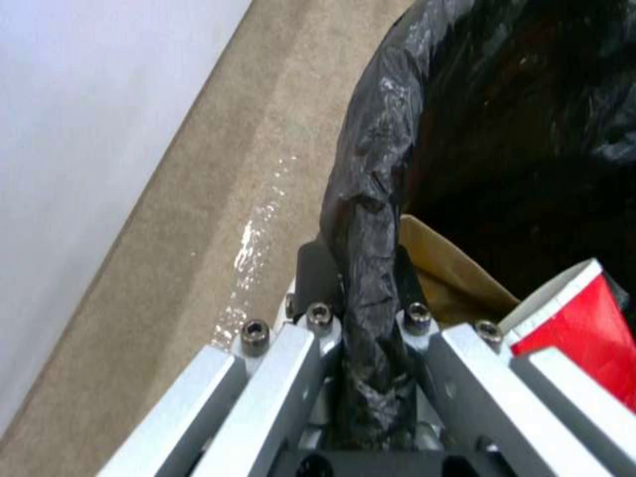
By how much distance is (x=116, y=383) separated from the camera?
45.9cm

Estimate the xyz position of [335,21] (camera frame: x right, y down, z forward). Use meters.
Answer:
(0.053, -0.440, 0.869)

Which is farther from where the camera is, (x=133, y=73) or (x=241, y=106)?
(x=241, y=106)

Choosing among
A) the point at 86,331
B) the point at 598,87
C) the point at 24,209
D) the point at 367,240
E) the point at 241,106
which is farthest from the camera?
the point at 241,106

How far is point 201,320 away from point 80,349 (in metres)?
0.170

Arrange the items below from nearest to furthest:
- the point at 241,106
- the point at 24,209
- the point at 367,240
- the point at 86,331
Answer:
the point at 367,240 < the point at 24,209 < the point at 86,331 < the point at 241,106

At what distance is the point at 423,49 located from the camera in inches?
4.89

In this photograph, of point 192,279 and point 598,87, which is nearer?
point 598,87

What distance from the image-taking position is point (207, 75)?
0.703 meters

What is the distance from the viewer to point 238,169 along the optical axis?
0.630m

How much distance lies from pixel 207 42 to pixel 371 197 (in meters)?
0.677

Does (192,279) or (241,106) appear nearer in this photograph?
(192,279)

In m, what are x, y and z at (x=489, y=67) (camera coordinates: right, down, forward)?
(0.088, -0.065, 0.161)

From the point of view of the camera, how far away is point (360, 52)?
2.733 feet

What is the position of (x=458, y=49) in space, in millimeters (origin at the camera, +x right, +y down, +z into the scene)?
(64, -64, 143)

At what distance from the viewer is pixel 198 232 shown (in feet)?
1.854

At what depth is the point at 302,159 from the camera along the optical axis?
660 mm

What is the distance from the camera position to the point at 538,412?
0.212 ft

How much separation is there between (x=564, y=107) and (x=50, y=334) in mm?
593

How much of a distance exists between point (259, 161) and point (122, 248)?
0.878ft

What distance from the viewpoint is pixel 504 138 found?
19.6 cm

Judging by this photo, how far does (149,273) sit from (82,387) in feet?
0.483

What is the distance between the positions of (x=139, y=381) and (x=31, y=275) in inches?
6.62
